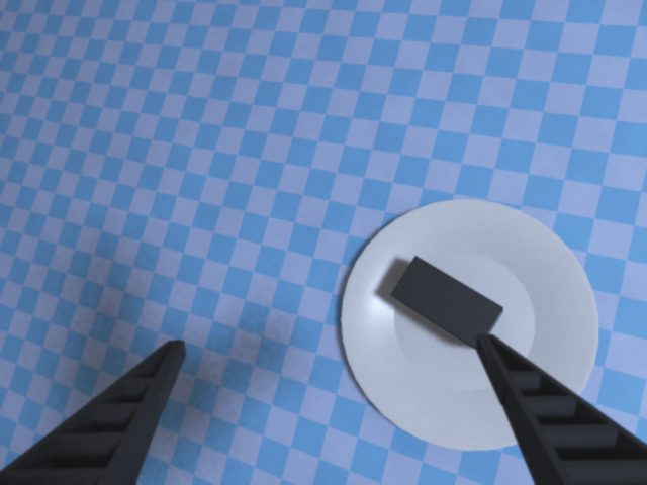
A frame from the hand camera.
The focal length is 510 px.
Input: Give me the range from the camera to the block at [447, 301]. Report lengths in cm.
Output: 37.9cm
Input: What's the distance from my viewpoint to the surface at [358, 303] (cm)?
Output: 44.3cm
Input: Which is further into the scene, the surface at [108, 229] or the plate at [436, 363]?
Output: The surface at [108, 229]
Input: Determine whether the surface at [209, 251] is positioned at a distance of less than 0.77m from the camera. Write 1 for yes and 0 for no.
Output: 1
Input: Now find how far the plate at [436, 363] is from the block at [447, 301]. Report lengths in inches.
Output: 2.8in
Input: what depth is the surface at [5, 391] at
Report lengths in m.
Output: 0.570m
